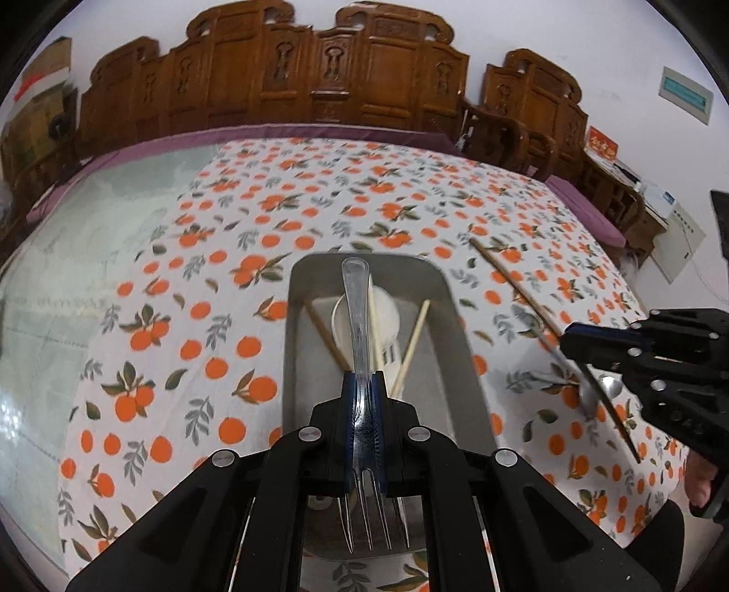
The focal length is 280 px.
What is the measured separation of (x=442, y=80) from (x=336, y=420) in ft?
4.56

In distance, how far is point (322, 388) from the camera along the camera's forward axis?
203 mm

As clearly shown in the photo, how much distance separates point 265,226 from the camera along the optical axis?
319 millimetres

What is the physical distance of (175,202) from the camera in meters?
0.34

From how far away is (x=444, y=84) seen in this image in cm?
91.8

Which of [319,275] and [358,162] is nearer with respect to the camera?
[319,275]

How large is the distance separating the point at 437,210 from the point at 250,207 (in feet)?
0.89

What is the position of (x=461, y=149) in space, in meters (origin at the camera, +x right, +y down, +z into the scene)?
(0.409, -0.672, 0.985)

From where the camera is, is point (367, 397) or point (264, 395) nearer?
point (367, 397)

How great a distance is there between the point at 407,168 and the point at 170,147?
39.40 inches

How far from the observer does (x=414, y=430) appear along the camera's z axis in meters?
0.08

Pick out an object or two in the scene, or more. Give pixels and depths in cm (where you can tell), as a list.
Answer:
- red card (602,143)
- wall panel (686,93)
- grey tray (460,364): 19.4 cm
- tray stand carved wooden chairs (283,72)
- steel fork (360,328): 14.6 cm

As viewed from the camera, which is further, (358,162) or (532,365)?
(358,162)

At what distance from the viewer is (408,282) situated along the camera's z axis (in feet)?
0.81

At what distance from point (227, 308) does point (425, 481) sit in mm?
230

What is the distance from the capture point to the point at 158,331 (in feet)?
0.69

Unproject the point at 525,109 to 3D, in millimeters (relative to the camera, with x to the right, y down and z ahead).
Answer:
(813, -1011, 961)

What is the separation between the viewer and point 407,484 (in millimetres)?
66
